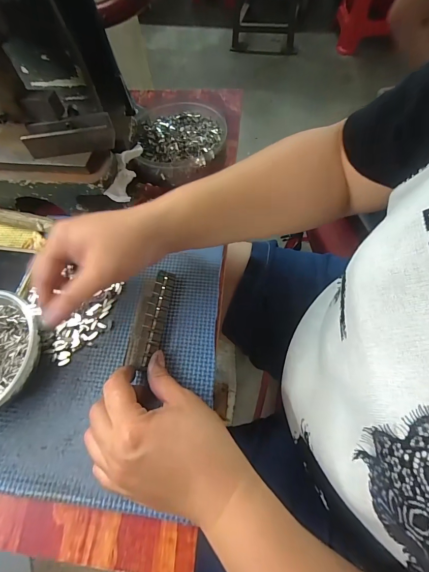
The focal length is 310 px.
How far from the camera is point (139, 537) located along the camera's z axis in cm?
27.2

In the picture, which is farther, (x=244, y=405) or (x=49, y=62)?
(x=244, y=405)

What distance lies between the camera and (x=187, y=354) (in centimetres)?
31.6

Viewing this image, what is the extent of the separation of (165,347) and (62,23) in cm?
37.1

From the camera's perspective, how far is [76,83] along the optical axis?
363 millimetres

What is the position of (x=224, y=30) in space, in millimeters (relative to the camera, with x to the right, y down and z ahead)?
(70, -1899, 2049)

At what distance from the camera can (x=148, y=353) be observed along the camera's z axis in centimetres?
30.5

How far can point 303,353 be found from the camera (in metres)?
0.374

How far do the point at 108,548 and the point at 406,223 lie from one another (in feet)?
1.039

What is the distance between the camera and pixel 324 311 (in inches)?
15.24

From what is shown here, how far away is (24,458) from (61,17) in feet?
1.436

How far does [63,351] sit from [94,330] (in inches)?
1.29

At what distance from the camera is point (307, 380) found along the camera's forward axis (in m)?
0.345

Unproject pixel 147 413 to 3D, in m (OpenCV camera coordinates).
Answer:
(-0.049, 0.087, 0.241)

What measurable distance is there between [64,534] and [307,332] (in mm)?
288

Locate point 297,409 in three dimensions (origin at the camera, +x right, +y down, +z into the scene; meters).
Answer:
(0.083, 0.119, 0.345)

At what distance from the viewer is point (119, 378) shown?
0.257 m

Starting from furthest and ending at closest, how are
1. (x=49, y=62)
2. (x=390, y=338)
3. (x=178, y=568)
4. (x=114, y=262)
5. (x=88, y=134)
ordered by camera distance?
(x=49, y=62)
(x=88, y=134)
(x=178, y=568)
(x=114, y=262)
(x=390, y=338)

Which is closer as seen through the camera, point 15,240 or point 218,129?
point 15,240

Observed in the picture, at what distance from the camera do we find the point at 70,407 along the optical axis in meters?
0.304

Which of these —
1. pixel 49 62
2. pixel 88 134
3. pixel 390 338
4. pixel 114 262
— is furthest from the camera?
pixel 49 62

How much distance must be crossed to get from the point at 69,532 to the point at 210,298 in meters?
0.216
